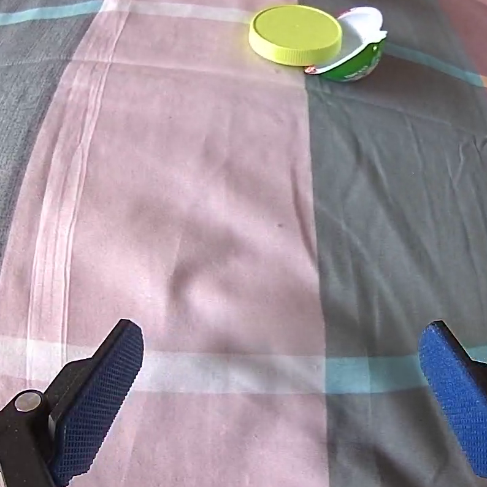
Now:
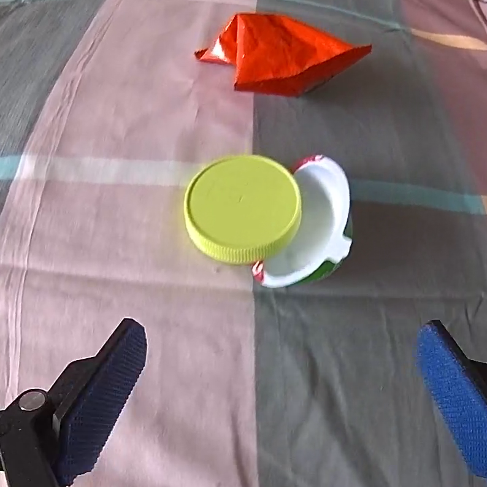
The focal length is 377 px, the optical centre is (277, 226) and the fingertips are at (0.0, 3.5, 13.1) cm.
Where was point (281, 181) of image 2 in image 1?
[326, 20]
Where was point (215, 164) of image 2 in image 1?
[273, 8]
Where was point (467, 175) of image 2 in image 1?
[467, 60]
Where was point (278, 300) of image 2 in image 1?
[326, 96]
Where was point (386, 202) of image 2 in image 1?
[402, 58]
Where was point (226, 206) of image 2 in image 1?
[283, 28]
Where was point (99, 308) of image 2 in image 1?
[178, 85]
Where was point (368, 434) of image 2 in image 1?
[408, 208]
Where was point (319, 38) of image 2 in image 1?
out of view
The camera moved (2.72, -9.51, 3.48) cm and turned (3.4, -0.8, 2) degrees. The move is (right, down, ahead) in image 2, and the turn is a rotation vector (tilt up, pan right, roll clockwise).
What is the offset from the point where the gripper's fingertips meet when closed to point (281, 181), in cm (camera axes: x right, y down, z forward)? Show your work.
In image 1: (326, 20)
Lens distortion: too large to triangulate
Depth ≈ 17.9 cm
Right of the camera = (x − centre x) × depth / focal length = (281 − 277) × 17.9 / 377 = 0.2 cm
Down from the camera = (y − centre y) × depth / focal length = (181 − 226) × 17.9 / 377 = -2.1 cm
From the fingertips = (right, down, depth) − fingertips = (0.2, -2.1, 17.9) − (0.0, 3.5, 13.1) = (0.2, -5.6, 4.8) cm
Between the fingers? no
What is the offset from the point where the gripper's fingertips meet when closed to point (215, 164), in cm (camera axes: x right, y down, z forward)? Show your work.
In image 1: (273, 8)
Lens distortion: too large to triangulate
Depth ≈ 18.6 cm
Right of the camera = (x − centre x) × depth / focal length = (215 − 277) × 18.6 / 377 = -3.1 cm
Down from the camera = (y − centre y) × depth / focal length = (164 − 226) × 18.6 / 377 = -3.1 cm
From the fingertips = (right, down, depth) − fingertips = (-3.1, -3.1, 18.6) − (0.0, 3.5, 13.1) = (-3.1, -6.6, 5.5) cm
Between the fingers? no
